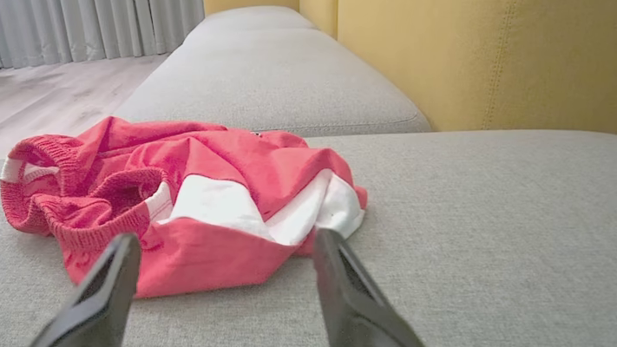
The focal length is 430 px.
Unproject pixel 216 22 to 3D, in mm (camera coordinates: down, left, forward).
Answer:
(-698, 425, 1994)

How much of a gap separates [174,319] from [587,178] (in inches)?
13.86

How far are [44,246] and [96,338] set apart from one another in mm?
252

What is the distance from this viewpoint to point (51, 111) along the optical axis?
2101 mm

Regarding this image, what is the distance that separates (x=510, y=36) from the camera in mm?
620

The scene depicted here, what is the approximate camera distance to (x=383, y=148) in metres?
0.455

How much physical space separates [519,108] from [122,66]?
10.537 feet

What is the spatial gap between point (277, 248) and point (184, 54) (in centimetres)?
110.7

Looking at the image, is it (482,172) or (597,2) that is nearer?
(482,172)

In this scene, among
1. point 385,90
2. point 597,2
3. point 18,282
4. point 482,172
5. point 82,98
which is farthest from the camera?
point 82,98

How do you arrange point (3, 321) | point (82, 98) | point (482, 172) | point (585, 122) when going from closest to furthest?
point (3, 321), point (482, 172), point (585, 122), point (82, 98)

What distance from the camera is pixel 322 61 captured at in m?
0.971

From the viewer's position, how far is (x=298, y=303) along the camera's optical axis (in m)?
0.238

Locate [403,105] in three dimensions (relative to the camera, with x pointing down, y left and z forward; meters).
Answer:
(-0.107, -0.146, 0.740)

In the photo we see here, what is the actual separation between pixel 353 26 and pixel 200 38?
52.5 centimetres

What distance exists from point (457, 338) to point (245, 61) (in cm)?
85.9

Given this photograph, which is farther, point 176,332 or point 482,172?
point 482,172

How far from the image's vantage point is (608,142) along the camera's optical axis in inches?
19.55

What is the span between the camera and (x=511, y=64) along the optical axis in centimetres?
63.1

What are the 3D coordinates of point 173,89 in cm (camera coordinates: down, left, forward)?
(-16.0, 25.5, 79.6)

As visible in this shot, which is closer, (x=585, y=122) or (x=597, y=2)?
(x=597, y=2)

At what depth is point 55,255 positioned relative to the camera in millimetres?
267

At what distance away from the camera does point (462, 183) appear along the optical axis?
1.228ft
